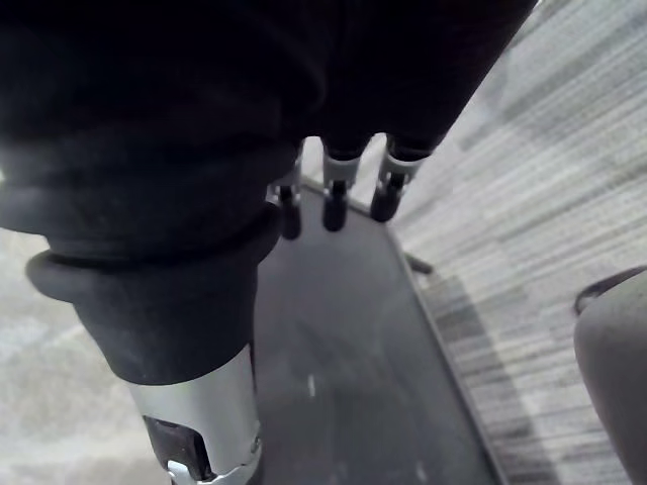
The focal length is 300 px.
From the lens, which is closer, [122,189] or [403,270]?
[122,189]

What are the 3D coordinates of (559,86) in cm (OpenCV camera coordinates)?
(45.0, -31.1, 55.5)

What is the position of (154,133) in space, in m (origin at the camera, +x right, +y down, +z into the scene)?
(-0.024, -0.018, 0.046)

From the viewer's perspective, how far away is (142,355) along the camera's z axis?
0.070 m

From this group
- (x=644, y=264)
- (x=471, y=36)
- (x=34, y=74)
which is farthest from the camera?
(x=644, y=264)

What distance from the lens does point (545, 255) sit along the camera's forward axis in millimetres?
549

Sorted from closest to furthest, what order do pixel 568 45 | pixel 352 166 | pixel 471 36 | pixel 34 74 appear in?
pixel 34 74 → pixel 471 36 → pixel 352 166 → pixel 568 45

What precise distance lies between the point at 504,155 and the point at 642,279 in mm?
502

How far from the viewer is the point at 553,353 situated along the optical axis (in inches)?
20.84

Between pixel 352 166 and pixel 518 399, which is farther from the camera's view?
pixel 518 399

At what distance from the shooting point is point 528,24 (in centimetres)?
59.6

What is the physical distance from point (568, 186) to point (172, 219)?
0.683 metres

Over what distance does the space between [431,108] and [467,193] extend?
25.43 inches

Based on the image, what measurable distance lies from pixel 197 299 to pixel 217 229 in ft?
0.052

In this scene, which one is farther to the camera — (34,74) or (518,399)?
(518,399)

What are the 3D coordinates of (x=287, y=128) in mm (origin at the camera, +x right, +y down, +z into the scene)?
(-6, -28, 68)

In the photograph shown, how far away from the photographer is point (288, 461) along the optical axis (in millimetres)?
182

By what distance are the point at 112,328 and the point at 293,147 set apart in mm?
55

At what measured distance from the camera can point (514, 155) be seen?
597 millimetres

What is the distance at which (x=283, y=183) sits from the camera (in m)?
0.133

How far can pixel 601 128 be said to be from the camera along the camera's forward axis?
20.07 inches

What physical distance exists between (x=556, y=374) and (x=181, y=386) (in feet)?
2.153

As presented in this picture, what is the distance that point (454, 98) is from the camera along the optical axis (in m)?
0.081
